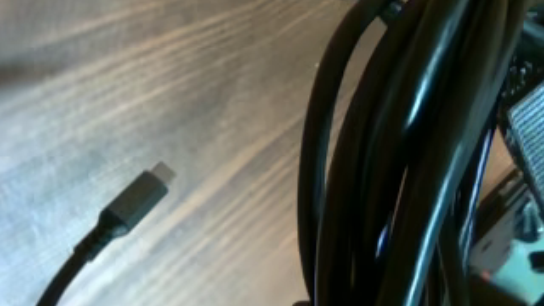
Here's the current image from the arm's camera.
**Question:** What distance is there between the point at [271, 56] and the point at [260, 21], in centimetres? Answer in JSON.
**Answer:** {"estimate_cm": 2.0}

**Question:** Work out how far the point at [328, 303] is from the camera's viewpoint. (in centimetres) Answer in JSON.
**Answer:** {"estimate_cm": 8.1}

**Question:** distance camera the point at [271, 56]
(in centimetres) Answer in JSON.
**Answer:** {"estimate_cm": 28.4}

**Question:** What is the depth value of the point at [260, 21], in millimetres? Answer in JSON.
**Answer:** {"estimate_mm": 272}

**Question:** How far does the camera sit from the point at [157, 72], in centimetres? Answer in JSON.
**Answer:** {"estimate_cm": 24.9}

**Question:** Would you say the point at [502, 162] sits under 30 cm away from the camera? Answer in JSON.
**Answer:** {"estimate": false}

